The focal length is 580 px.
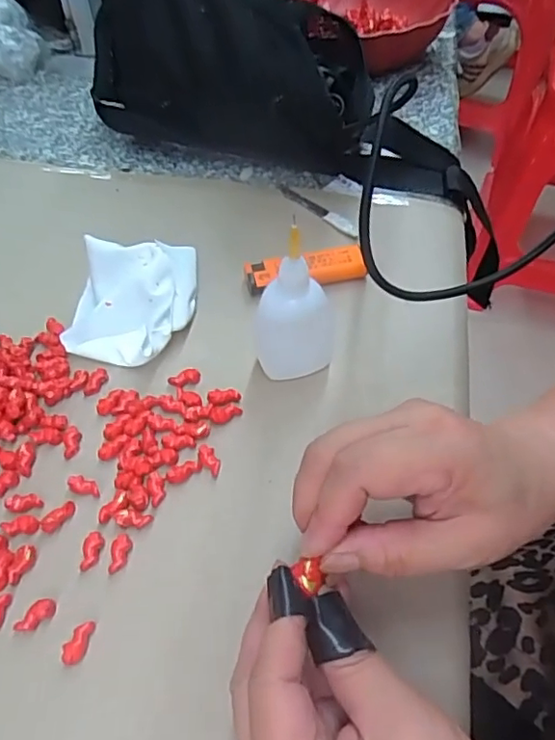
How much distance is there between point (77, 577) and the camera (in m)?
0.271

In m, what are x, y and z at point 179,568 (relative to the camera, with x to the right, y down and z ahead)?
(-0.046, 0.094, 0.272)

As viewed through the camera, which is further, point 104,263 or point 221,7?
point 221,7

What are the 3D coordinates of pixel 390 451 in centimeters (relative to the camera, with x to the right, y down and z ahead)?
(4.1, 2.9, 20.7)

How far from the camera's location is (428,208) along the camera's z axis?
1.446ft

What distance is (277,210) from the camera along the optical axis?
451mm

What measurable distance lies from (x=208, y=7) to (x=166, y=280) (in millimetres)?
206

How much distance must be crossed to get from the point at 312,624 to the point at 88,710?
0.105 m

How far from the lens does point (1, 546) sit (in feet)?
0.914

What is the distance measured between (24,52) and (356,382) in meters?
0.493

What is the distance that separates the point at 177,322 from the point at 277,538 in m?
0.144

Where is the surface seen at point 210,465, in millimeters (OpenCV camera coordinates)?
(-35, 51, 303)

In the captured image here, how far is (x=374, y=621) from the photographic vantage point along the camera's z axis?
10.21 inches

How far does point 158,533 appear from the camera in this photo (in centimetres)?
28.4

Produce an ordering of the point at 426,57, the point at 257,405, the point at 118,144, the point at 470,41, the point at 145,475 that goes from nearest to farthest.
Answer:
the point at 145,475 < the point at 257,405 < the point at 118,144 < the point at 426,57 < the point at 470,41

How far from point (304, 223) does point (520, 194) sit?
3.087ft

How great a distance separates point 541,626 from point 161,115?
47.1 centimetres

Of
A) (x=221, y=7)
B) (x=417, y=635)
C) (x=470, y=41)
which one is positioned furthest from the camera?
(x=470, y=41)

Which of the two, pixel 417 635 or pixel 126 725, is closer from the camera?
pixel 126 725

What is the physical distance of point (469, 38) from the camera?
4.885 feet

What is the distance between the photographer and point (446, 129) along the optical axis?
51.0 centimetres

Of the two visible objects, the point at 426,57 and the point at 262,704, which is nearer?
the point at 262,704

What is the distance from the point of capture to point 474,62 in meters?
1.516
